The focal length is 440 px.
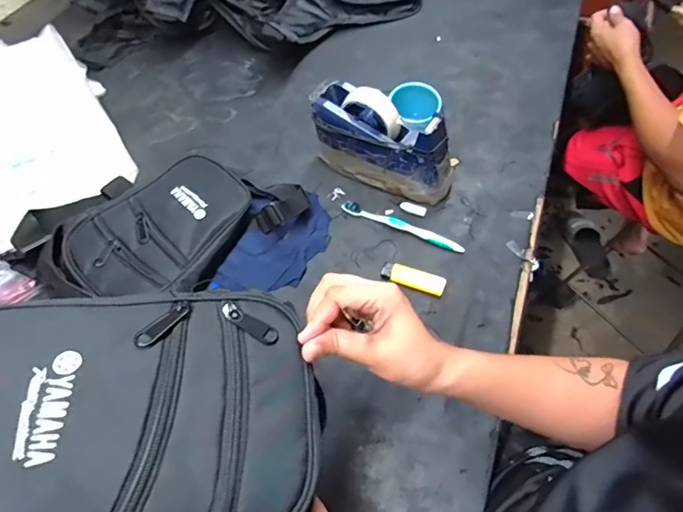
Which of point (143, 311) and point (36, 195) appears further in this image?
point (36, 195)

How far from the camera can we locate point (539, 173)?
0.61 metres

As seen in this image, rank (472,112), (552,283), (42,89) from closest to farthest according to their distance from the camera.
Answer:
(472,112) → (42,89) → (552,283)

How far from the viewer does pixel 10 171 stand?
2.197 ft

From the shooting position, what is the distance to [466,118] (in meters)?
0.69

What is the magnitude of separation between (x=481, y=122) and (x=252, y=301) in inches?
20.61

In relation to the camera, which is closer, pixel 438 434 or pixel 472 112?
pixel 438 434

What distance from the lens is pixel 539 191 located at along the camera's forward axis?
0.60 meters

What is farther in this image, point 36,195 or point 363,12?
point 363,12

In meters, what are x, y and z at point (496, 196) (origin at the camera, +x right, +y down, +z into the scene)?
(0.223, -0.086, 0.604)

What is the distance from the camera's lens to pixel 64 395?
266mm

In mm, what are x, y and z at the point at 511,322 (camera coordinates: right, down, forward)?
(200, 78, 497)

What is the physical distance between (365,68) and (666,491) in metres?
0.78

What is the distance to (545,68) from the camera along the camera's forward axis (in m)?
0.74

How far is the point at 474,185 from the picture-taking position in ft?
2.02

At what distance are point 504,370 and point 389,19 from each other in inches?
31.22

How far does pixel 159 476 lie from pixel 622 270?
154.8cm

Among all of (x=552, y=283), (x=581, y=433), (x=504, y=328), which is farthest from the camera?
(x=552, y=283)

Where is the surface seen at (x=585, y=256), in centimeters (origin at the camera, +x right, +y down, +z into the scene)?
(83.7, 0.0, 142.5)

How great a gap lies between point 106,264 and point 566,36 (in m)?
0.86

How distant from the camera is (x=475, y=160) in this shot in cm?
64.8

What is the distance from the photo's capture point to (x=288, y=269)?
0.58m

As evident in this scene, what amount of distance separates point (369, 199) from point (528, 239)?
8.89 inches
